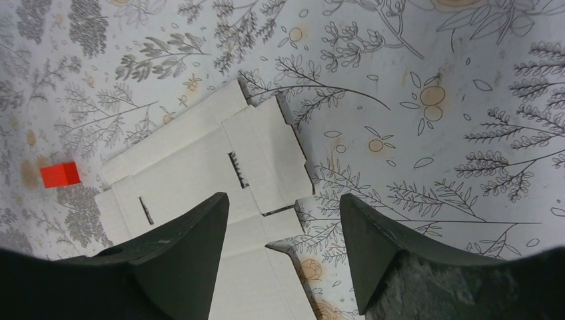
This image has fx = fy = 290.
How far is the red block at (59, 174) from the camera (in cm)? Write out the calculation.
Actual size ≈ 2.4 cm
Opposite edges: (57, 165), (62, 186)
Apparent size = √((62 - 57)² + (186 - 165)²) = 22 px
Distance from the camera = focal length × actual size / apparent size = 290 × 2.4 / 22 = 31.6 cm
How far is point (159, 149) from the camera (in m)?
0.26
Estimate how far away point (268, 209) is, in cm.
22.2
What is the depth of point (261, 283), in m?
0.24
